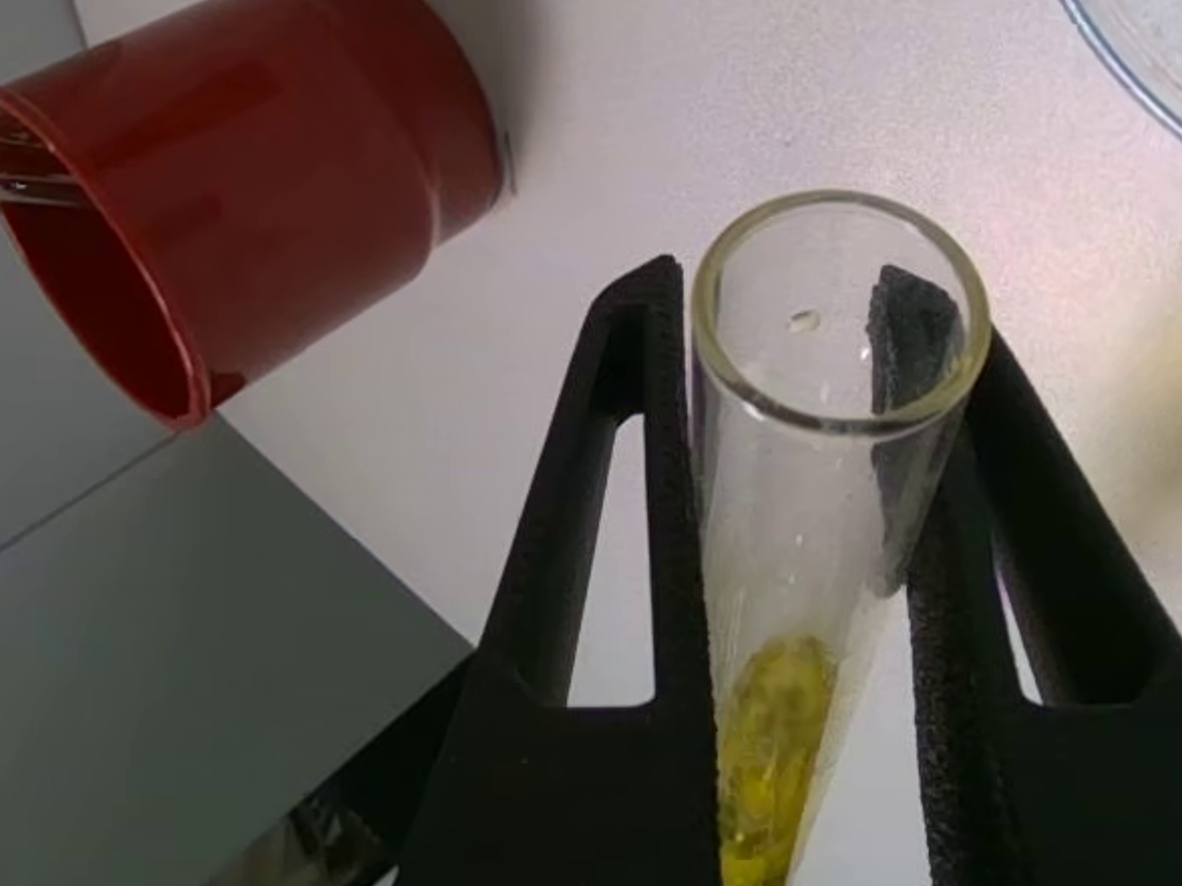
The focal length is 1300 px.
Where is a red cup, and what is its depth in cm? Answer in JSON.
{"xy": [266, 133], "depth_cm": 26.5}
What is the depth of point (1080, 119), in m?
0.20
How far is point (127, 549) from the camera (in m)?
0.63
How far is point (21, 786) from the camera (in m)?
0.66
